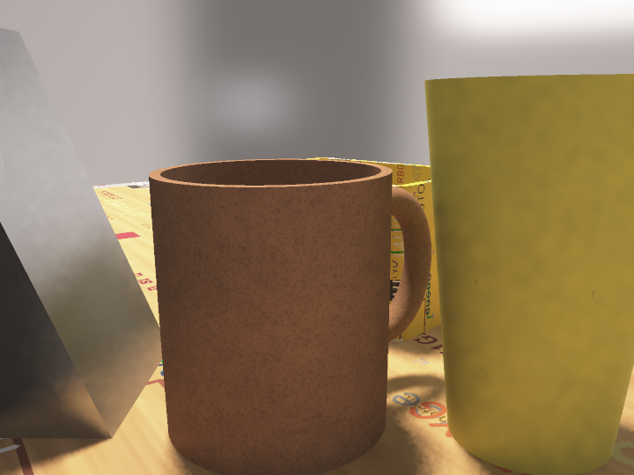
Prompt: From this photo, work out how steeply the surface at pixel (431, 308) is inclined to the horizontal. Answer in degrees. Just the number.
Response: 90

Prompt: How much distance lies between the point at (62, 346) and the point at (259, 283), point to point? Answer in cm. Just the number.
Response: 7

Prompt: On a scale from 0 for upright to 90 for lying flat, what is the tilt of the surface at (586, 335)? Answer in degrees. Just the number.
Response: 6

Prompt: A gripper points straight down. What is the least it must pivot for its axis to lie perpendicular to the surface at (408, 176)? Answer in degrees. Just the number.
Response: 90

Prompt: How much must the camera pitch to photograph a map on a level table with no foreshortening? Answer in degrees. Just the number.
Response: 77

